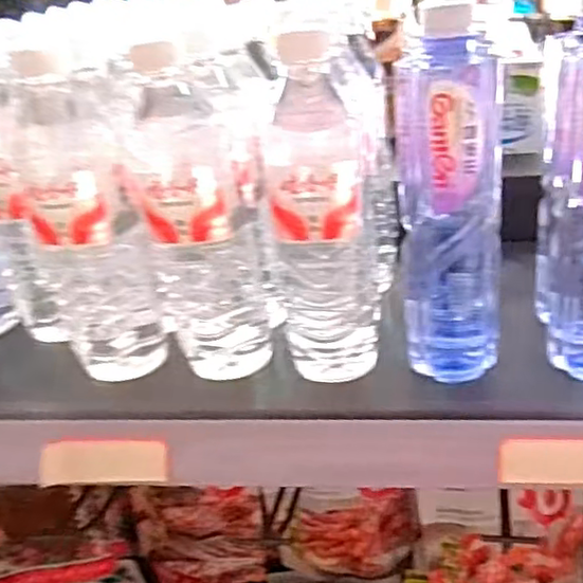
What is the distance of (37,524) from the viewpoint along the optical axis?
29.79 inches

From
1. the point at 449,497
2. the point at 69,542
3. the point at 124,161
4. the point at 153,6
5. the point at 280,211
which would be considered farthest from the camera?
the point at 153,6

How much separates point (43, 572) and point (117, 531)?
8.9 centimetres

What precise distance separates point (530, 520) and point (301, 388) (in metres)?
0.320

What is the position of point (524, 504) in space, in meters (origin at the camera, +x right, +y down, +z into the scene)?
(0.231, 0.212, 0.636)

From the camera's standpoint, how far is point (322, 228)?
16.56 inches

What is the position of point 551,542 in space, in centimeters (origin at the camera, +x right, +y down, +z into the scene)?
(27.2, 26.3, 66.3)

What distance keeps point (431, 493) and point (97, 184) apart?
0.425 m

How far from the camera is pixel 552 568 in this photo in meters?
0.668

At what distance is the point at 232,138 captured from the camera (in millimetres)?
456

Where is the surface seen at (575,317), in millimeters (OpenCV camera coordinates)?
(187, 17, 426)

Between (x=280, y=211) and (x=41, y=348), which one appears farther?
(x=41, y=348)

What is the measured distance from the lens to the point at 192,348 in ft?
1.674

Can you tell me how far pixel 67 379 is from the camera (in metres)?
0.575

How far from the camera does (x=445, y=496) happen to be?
65.2cm

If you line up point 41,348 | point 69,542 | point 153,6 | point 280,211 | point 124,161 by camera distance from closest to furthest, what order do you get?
point 280,211, point 124,161, point 41,348, point 69,542, point 153,6

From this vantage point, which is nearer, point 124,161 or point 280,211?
point 280,211

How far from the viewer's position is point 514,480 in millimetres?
391

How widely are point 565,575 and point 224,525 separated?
38.1 centimetres

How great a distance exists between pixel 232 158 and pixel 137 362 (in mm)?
180

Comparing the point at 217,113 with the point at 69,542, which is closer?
the point at 217,113

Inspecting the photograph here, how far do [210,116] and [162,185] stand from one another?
0.185 feet

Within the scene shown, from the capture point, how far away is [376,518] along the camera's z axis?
72.8cm
